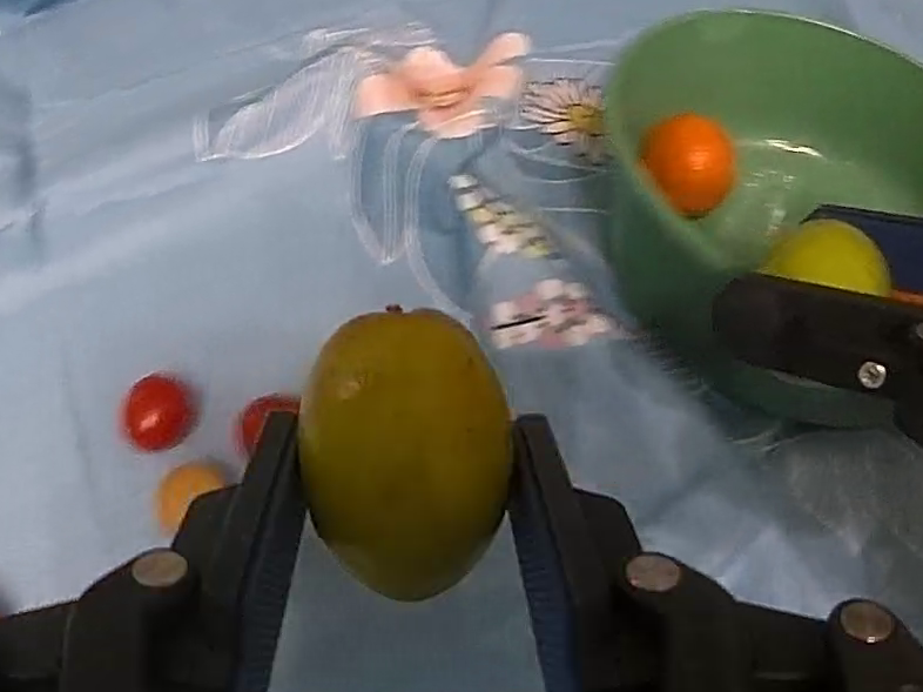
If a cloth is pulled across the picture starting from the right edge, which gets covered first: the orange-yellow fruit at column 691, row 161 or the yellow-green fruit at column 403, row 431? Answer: The orange-yellow fruit.
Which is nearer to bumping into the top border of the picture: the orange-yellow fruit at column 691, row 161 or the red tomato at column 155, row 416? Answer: The orange-yellow fruit.
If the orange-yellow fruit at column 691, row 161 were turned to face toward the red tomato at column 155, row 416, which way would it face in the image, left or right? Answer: Left.
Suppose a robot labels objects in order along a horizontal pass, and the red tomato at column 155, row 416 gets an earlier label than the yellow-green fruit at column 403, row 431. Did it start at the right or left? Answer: Left.
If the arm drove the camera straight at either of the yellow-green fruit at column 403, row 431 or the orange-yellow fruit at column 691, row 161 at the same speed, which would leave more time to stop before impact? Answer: The orange-yellow fruit.
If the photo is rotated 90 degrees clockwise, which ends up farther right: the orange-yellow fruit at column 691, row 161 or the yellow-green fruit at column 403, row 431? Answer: The orange-yellow fruit.
